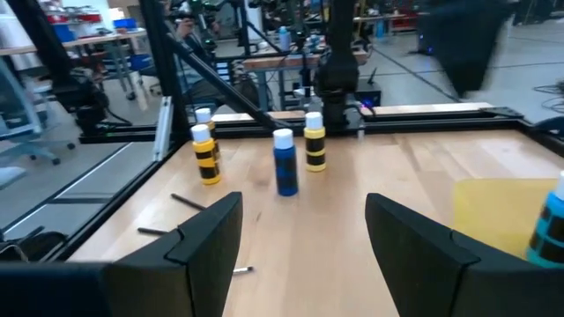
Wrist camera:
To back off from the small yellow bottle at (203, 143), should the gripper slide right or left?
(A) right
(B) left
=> A
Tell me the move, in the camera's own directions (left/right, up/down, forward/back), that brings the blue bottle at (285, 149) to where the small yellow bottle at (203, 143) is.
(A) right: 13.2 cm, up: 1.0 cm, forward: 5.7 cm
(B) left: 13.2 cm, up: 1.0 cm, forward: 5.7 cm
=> B
